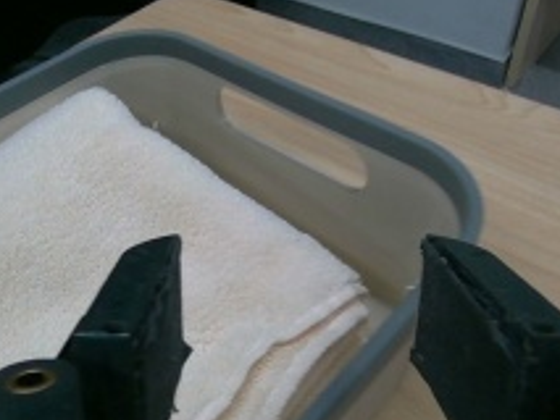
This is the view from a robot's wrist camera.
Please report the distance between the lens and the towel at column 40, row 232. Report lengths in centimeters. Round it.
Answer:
About 20 centimeters.
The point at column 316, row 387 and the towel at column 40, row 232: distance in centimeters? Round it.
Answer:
About 11 centimeters.
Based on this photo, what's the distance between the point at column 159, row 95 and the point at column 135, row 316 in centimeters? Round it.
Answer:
About 22 centimeters.
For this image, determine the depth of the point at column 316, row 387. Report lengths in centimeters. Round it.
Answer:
About 18 centimeters.
